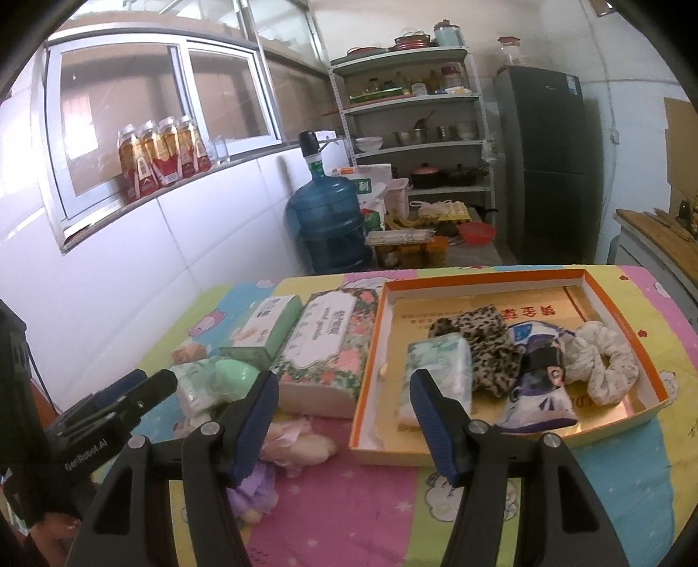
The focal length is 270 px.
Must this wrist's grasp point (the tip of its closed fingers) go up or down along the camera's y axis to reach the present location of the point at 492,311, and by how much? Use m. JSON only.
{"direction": "up", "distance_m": 0.029}

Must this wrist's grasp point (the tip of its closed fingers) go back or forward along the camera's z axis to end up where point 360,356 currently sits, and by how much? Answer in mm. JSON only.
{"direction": "forward", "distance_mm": 99}

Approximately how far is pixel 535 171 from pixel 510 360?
1752mm

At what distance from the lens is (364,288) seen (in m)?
0.306

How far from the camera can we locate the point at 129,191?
0.405m

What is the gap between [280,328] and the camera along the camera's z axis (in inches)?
10.64

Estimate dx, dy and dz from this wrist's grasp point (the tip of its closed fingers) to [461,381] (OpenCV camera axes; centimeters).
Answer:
(8.7, 2.2, 5.7)

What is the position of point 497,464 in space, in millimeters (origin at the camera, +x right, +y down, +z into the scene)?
(42, 44, 55)

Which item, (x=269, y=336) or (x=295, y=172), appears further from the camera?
(x=295, y=172)

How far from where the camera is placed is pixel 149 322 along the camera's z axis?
45.0cm

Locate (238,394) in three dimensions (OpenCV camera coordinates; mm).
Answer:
(-98, 83, 221)

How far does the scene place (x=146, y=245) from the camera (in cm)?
44.3

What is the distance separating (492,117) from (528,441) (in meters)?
2.287

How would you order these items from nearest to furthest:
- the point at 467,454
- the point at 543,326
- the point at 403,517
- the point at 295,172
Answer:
the point at 467,454
the point at 403,517
the point at 543,326
the point at 295,172

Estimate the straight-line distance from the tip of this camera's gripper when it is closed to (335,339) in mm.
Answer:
109

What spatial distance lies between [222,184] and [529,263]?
196.7 cm

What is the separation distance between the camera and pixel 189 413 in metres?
0.218

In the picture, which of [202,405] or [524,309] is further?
[524,309]

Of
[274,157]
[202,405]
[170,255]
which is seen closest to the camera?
[202,405]

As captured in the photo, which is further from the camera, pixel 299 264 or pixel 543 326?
pixel 299 264

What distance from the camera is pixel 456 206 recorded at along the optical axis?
53.11 inches

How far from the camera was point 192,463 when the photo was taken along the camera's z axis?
5.5cm

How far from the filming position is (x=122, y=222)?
1.246 feet

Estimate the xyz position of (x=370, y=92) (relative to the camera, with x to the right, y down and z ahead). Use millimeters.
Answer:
(187, -1647, 1589)

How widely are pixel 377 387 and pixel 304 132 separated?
94.5cm

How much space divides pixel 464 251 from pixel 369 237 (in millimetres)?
397

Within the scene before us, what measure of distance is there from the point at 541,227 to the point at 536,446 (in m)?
1.975
